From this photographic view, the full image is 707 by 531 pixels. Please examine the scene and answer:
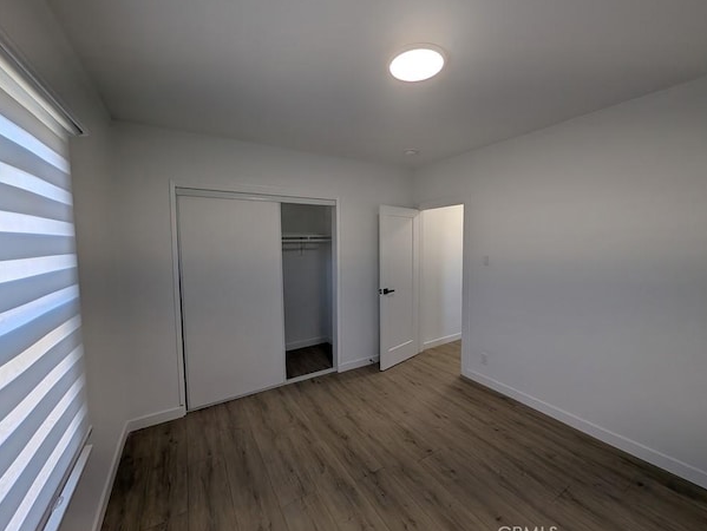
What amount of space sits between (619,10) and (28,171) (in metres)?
2.43

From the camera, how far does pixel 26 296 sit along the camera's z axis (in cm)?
106

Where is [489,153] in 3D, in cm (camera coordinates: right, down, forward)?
(136, -112, 291)

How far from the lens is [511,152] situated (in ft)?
8.90

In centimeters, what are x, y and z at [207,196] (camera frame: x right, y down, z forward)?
(-131, -62, 265)

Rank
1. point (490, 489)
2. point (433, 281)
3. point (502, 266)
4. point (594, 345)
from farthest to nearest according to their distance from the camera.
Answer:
point (433, 281)
point (502, 266)
point (594, 345)
point (490, 489)

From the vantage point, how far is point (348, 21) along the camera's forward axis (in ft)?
4.19

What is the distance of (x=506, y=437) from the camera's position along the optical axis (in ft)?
7.55

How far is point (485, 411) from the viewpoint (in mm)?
2649

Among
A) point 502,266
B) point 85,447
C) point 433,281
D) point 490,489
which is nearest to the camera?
point 85,447

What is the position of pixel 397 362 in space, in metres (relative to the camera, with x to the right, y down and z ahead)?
(0.55, 1.21, 3.69)

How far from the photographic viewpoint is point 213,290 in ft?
8.93

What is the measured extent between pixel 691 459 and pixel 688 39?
2.42 meters

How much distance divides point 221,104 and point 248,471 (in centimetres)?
251

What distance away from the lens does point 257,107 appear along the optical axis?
2.08 meters

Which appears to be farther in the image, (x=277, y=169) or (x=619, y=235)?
(x=277, y=169)

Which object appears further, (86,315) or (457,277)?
(457,277)

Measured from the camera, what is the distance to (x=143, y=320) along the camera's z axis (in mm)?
2423

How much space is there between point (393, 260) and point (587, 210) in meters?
1.89

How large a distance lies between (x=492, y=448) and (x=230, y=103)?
10.2ft

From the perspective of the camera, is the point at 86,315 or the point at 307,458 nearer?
the point at 86,315

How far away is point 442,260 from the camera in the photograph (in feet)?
13.9

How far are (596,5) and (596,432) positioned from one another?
274 cm
